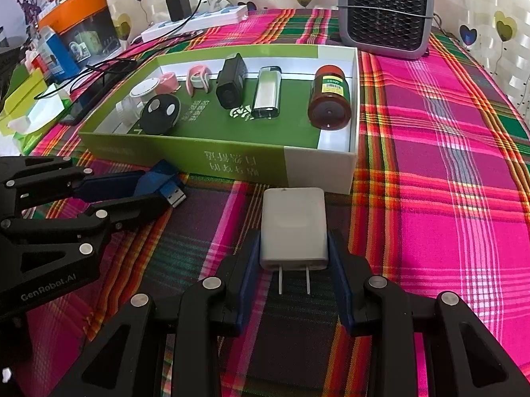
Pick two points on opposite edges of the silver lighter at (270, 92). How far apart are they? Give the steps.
Real span: about 2.2 cm
Edge pixels: (255, 91), (280, 93)
Span in the image = sqrt((280 - 255)^2 + (93 - 91)^2) = 25 px
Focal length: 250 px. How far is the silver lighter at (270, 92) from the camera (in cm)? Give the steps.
Distance from the camera = focal length * real span / span in the image = 250 * 2.2 / 25 = 22.0 cm
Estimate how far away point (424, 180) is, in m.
0.146
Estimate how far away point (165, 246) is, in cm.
13.0
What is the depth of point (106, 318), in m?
0.097
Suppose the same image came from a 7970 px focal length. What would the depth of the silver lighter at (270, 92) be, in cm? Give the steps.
Distance from the camera = focal length * real span / span in the image = 7970 * 2.2 / 25 = 701.4 cm
